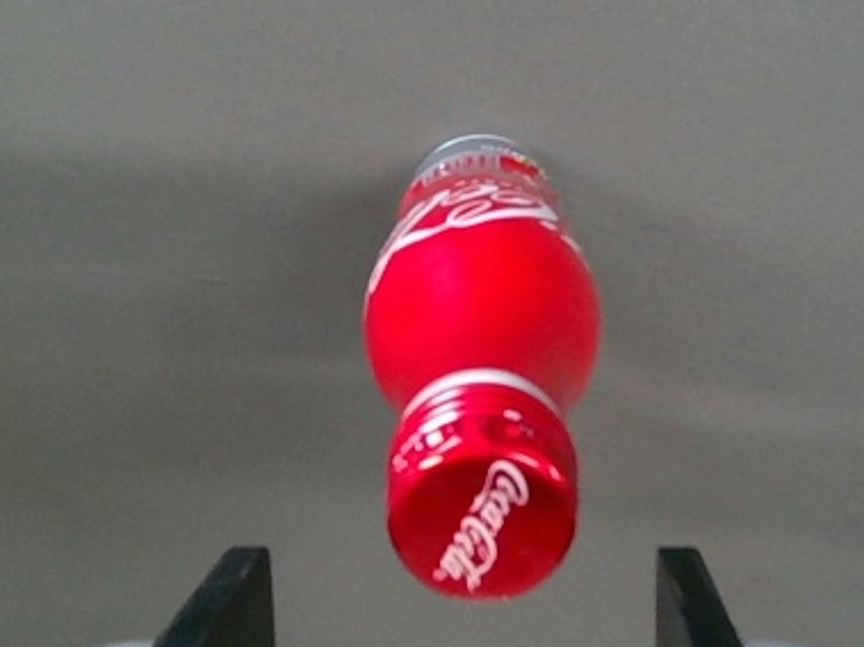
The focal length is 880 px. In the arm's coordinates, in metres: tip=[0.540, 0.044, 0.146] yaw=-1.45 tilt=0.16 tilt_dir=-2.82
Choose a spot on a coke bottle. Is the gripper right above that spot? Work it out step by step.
Coke bottle: pixel (479, 295)
Where the gripper would land: (464, 311)
Error right in the image ≈ 0.007 m
Error up in the image ≈ 0.049 m
Image right, in the arm's axes = (cos(yaw), sin(yaw)) = (cos(-1.45), sin(-1.45)) = (0.121, -0.993)
Image up, in the arm's axes = (-sin(yaw), cos(yaw)) = (0.993, 0.121)
Move = error right × image right + error up × image up = 0.007 × (0.121, -0.993) + 0.049 × (0.993, 0.121) = (0.050, -0.001) m
Goal = tip + move = (0.540, 0.044) + (0.050, -0.001) = (0.590, 0.043) m
Distance to move = √(0.050² + (-0.001)²) = 0.050 m
Lined up (within 0.02 m)? 0.050 ≥ 0.02, so no
